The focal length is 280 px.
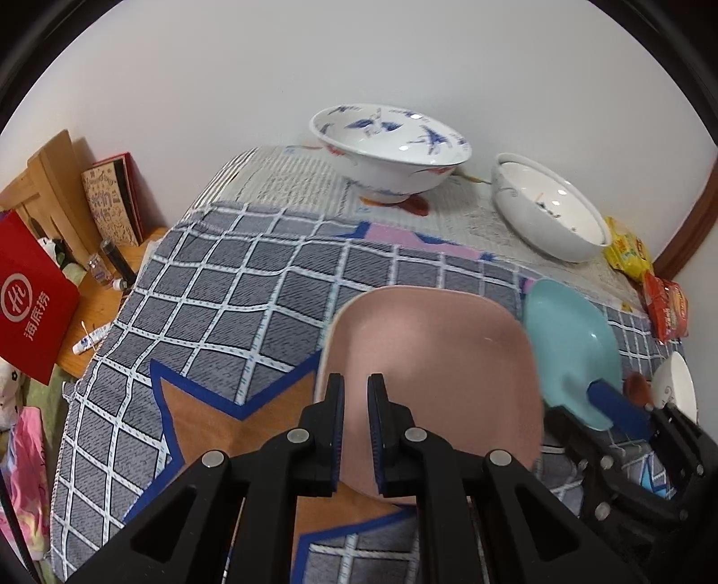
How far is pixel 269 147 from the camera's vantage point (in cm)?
35.6

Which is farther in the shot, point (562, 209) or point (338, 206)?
point (562, 209)

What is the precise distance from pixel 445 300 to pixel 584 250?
0.215 meters

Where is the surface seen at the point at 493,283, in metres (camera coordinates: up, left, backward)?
(0.028, -0.131, -0.236)

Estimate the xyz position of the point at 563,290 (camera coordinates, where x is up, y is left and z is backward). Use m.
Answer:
(0.023, -0.217, -0.226)

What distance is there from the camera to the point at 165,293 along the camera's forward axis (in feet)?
0.664

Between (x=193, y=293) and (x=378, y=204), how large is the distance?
0.219 m

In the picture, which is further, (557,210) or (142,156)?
(142,156)

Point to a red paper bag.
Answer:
(32,297)

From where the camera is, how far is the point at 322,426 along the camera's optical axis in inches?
3.36

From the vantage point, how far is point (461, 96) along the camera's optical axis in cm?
27.6

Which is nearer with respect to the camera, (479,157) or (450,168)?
(450,168)

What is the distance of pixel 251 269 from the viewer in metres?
0.220

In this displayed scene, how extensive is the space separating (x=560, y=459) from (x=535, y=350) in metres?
0.102

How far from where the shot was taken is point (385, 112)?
30.3 centimetres

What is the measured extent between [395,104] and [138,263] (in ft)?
1.840

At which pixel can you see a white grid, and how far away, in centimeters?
(216, 288), 20.8 centimeters

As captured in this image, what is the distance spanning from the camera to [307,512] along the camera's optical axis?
0.134 metres

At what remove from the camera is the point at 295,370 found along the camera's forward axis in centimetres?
17.5
